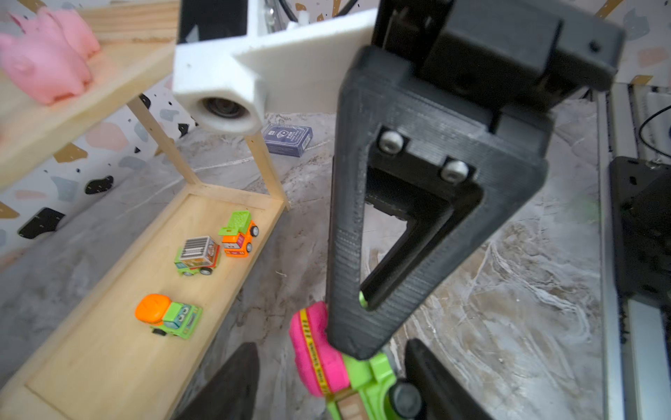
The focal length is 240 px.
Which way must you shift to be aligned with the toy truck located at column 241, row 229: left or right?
From what I can see, left.
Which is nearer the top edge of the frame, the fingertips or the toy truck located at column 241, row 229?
The toy truck located at column 241, row 229 is closer to the top edge than the fingertips.
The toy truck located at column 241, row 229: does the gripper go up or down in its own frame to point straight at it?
It's down in the gripper's frame.
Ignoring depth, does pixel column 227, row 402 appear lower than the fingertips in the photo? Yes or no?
Yes.
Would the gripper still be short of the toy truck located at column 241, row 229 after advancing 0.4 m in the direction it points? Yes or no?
no
